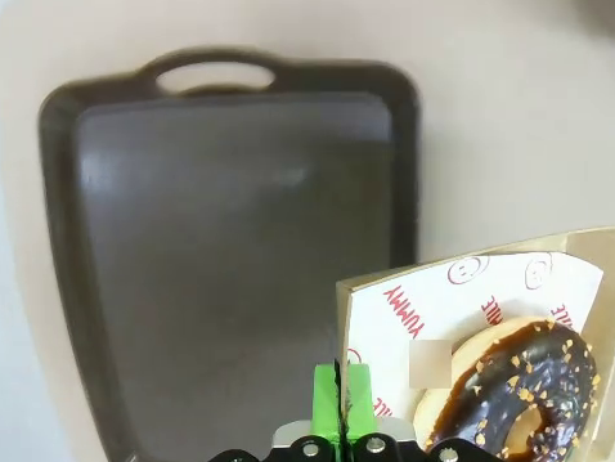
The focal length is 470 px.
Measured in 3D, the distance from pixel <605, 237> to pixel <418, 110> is 16.8 cm.
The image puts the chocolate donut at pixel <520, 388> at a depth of 14.2 cm.
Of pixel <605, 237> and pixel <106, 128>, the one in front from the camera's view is pixel <605, 237>.
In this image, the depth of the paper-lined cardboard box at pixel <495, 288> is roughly 15.0 cm.
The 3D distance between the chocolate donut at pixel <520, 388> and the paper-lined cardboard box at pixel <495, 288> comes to 3.6 cm.
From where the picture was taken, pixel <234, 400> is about 39.1 cm away.
